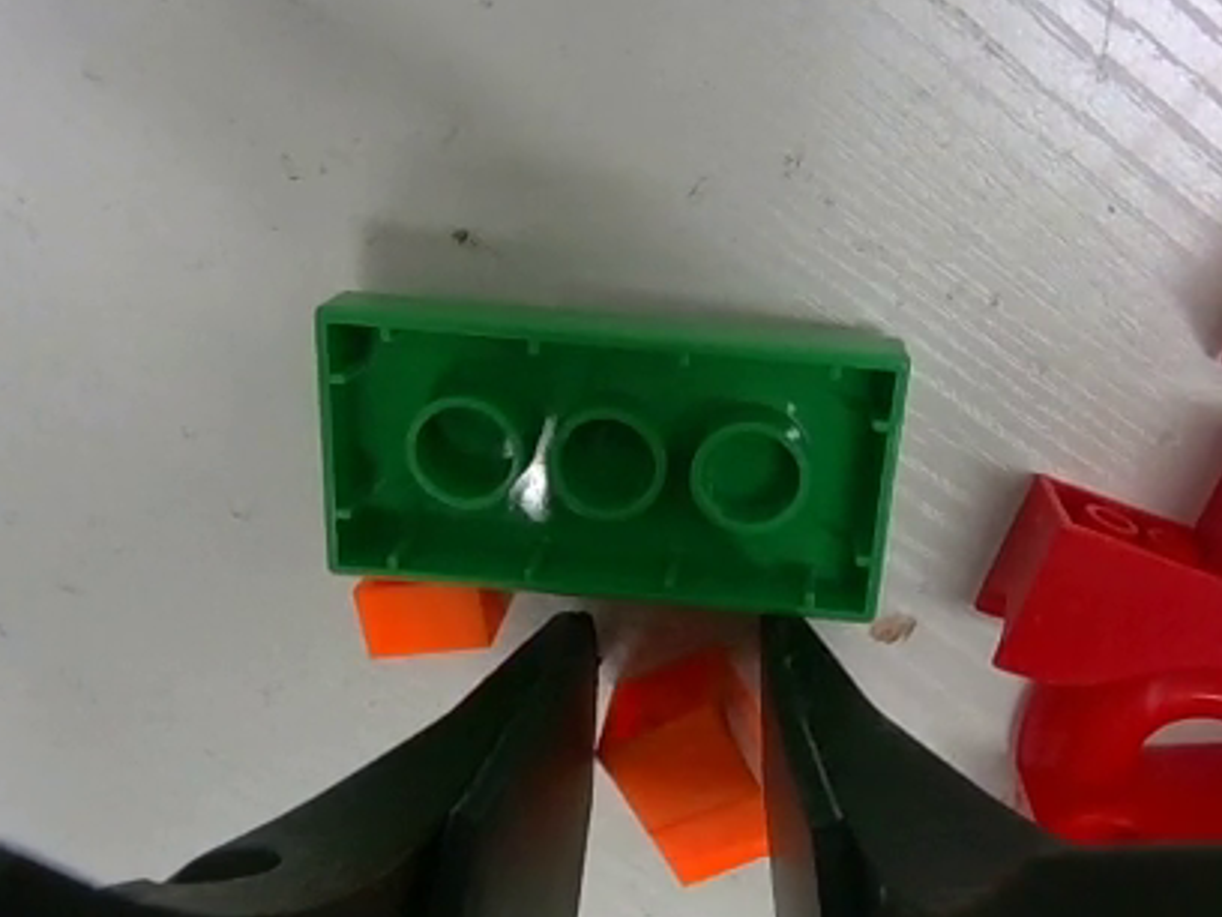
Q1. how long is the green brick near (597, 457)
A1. 6.3 cm.

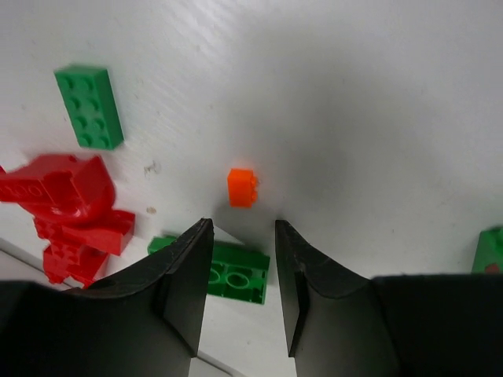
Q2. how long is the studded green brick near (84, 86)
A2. 3.2 cm.

